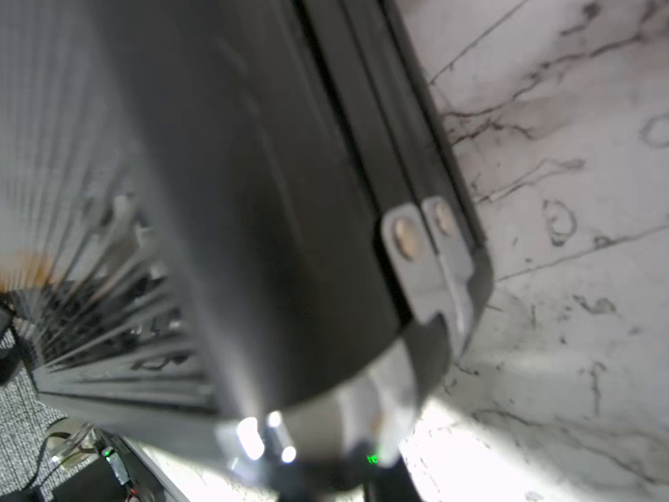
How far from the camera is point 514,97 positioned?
64mm

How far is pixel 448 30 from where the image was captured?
6.9 centimetres

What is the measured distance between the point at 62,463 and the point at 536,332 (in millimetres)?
623

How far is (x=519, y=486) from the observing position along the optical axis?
86 mm

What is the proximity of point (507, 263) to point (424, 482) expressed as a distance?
3.25 inches

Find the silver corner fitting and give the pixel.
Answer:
(427, 251)

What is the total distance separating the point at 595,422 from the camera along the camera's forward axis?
0.070 m

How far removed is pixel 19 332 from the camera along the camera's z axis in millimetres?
216

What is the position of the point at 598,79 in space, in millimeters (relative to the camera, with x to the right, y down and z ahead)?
(51, -31, 55)

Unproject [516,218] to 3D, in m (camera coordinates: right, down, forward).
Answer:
(0.044, -0.007, 0.070)

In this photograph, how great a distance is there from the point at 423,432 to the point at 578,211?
80 mm

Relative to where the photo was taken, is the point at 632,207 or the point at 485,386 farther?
the point at 485,386

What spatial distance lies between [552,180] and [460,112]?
0.026 m

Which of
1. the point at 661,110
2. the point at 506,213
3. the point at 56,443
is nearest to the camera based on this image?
the point at 661,110

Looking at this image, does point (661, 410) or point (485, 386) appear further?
point (485, 386)

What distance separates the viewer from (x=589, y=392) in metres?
0.069

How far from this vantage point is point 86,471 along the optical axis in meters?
0.391

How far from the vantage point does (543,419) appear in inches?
3.03
